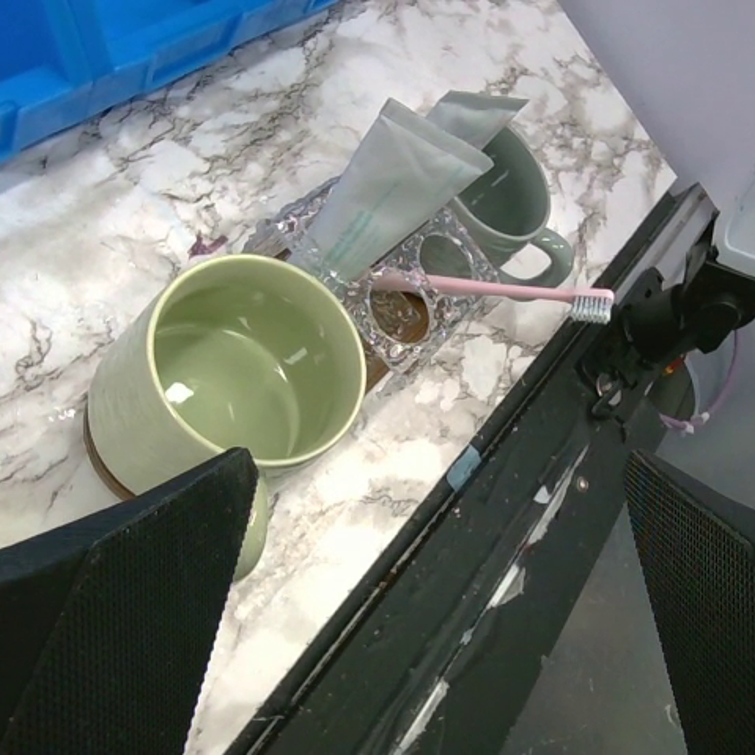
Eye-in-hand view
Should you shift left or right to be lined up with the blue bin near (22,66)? Left.
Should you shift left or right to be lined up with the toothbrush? Right.
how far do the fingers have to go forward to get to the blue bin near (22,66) 0.225 meters.
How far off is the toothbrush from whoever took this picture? 0.314 meters.
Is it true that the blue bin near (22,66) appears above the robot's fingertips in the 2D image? Yes.
